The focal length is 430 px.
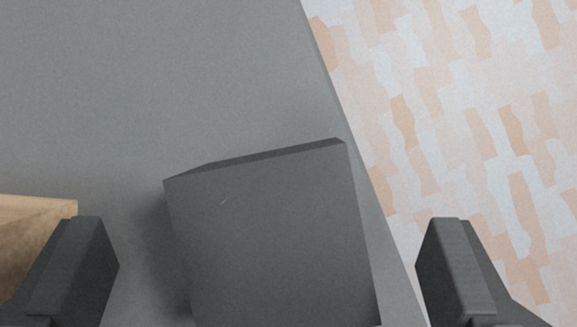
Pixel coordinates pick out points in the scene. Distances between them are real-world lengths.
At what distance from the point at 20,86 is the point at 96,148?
3.9cm

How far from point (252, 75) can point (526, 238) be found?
101.9 centimetres

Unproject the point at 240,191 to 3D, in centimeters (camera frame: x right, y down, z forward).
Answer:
(-1.3, 0.8, 11.9)

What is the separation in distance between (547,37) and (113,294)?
105.8 cm

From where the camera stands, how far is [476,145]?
0.978 metres

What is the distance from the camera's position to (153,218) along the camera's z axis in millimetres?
175

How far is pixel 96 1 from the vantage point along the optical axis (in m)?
0.168

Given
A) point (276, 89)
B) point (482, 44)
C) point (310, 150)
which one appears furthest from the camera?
point (482, 44)

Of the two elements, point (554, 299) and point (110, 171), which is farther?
point (554, 299)

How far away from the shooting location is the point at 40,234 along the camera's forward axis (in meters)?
0.153

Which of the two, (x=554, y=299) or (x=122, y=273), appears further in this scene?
(x=554, y=299)

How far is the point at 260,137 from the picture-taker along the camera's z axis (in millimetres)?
170

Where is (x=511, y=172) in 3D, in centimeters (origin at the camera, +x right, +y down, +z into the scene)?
(50.8, 1.9, 98.0)

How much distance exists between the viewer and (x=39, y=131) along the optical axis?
174mm

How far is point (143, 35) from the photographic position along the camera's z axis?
0.168m

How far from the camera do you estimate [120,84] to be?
171 mm

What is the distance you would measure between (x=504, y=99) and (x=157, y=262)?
97.4cm
